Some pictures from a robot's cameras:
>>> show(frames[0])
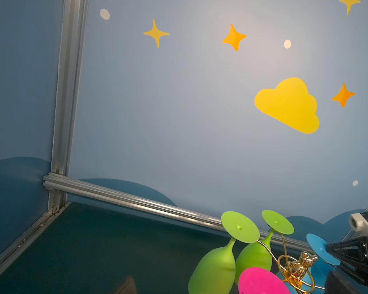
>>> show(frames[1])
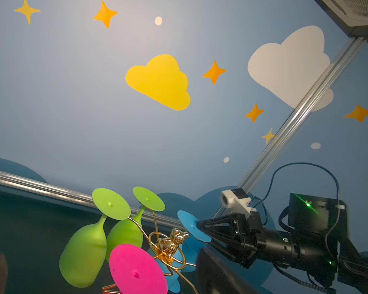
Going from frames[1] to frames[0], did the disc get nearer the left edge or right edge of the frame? Right edge
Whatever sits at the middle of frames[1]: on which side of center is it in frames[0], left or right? Right
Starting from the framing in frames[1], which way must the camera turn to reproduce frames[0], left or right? Left
